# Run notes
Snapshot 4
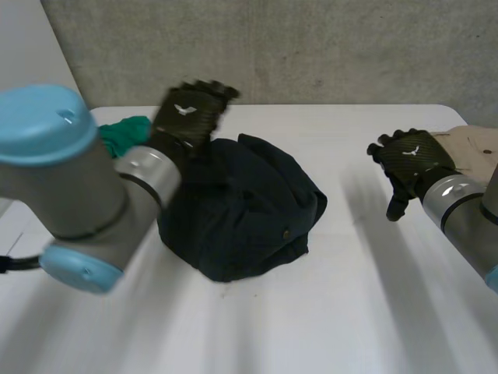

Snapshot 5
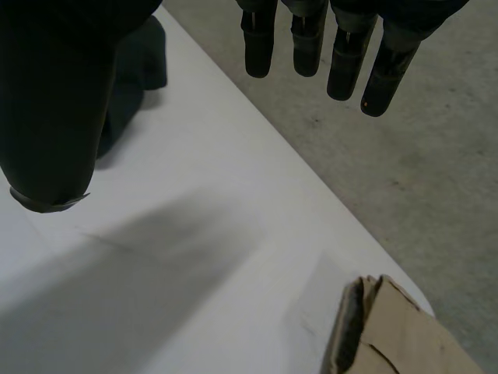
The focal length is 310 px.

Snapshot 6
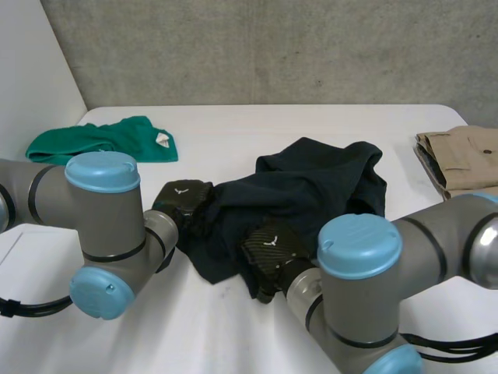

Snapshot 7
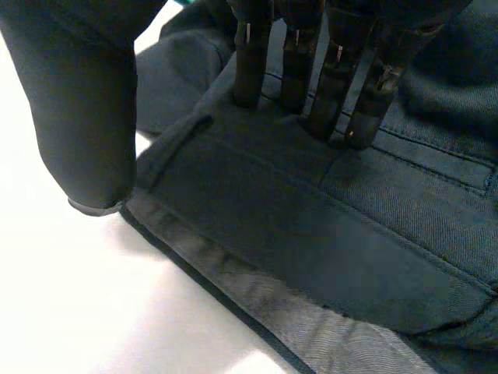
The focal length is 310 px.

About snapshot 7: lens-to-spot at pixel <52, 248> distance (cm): 21.2
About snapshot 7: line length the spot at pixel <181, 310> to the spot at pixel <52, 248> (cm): 10.1
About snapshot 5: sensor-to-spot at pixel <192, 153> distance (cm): 38.8
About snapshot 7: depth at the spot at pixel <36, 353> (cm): 17.8
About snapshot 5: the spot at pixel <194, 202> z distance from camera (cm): 32.6
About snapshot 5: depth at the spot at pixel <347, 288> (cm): 42.5
